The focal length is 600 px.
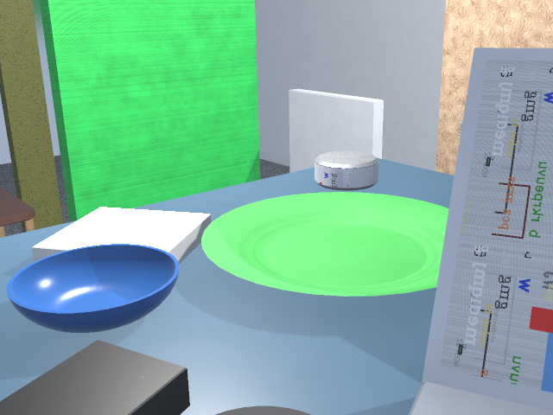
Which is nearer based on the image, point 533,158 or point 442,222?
point 533,158

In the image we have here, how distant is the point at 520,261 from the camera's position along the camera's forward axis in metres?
0.35

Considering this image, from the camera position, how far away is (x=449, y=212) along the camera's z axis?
1.220 feet

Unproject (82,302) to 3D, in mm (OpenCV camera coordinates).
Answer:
(-155, 76, 482)

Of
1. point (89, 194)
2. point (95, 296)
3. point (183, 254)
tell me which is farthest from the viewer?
point (89, 194)

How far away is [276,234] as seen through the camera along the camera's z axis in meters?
0.62

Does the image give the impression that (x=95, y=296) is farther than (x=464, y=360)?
Yes

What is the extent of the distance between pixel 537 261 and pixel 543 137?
0.07m

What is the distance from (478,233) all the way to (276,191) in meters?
0.44

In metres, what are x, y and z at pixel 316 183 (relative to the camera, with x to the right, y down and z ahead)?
(0.054, -0.032, 0.812)

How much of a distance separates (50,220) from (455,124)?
204.9 cm

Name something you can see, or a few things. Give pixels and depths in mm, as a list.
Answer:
- can (346, 170): 765 mm
- plate (332, 243): 591 mm
- bowl (93, 287): 504 mm

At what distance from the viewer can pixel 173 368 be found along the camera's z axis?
13.69 inches

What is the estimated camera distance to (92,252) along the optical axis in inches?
20.35

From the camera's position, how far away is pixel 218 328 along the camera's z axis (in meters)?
0.45

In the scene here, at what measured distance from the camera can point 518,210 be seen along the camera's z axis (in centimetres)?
35.6

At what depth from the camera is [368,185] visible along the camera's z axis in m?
0.78

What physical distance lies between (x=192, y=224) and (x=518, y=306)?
34.3cm
